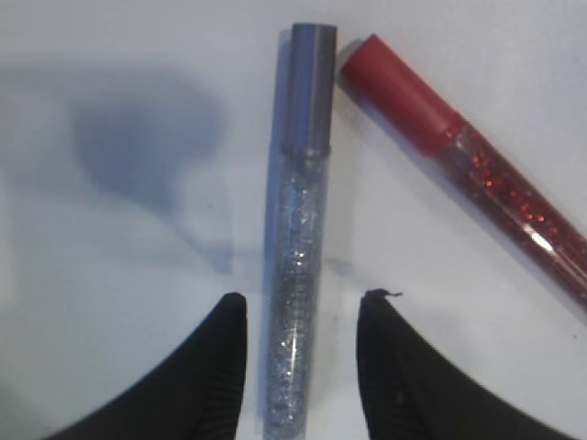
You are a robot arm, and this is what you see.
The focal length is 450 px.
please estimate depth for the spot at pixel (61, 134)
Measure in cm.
13.0 cm
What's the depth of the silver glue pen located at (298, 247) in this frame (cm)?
12.8 cm
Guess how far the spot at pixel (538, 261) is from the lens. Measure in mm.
130 mm
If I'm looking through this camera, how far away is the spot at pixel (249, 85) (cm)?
12.4 cm
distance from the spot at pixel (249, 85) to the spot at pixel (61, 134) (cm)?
5.6 cm
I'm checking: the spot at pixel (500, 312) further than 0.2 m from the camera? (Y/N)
N
